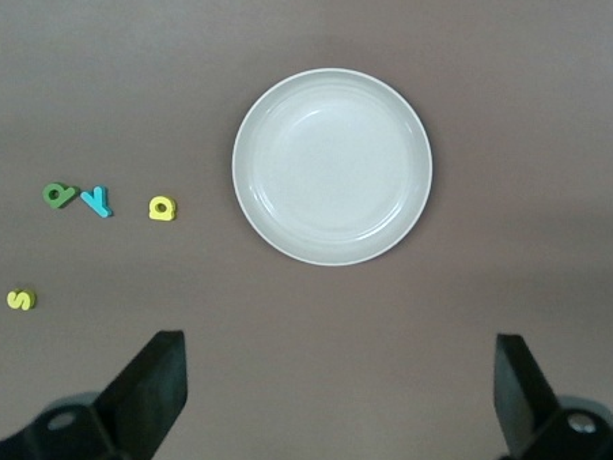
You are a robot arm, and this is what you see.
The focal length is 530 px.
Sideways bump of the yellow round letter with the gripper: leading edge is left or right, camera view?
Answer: Left.
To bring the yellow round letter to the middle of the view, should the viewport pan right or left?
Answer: Left.
